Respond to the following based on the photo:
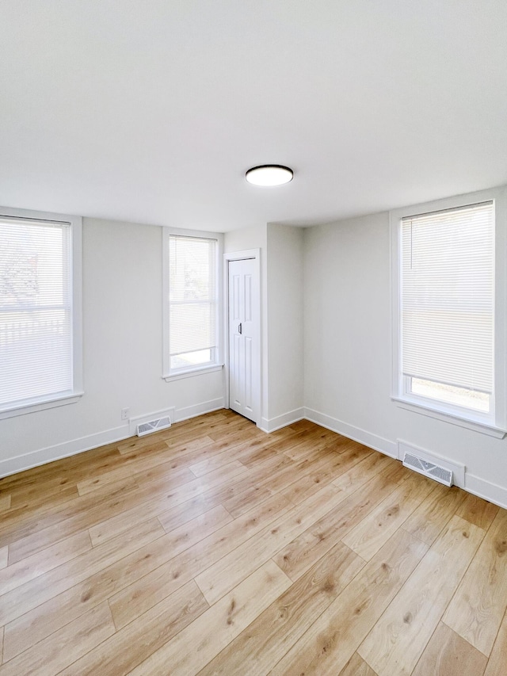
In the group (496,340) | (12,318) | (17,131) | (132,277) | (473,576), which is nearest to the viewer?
(17,131)

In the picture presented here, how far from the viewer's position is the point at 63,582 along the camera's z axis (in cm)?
177

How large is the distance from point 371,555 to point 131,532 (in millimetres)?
1644

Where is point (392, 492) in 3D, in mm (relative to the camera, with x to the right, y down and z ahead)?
(1177, 1308, 2541)

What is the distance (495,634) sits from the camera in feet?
4.86

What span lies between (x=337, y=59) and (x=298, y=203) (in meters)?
1.69

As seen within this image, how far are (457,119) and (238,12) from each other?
1.10 m

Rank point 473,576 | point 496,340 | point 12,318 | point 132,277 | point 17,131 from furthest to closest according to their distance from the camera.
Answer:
point 132,277, point 12,318, point 496,340, point 473,576, point 17,131

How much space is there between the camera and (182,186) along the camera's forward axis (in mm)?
2223

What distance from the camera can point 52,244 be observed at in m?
2.98

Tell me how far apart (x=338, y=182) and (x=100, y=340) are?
110 inches

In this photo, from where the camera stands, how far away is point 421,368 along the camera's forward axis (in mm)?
2871

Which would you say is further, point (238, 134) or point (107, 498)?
point (107, 498)

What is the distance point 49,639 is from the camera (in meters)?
1.47

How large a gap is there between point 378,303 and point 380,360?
609 mm

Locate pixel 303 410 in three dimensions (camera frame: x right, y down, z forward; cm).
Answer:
(67, 98, 404)

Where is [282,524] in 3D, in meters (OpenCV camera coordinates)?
(0.21, 1.36, 2.20)

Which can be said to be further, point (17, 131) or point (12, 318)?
point (12, 318)

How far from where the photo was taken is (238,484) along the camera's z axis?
8.71 ft

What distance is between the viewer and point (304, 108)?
4.18 ft

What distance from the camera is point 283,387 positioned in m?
3.79

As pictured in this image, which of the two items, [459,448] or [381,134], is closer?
[381,134]

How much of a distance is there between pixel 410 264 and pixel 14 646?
12.2ft
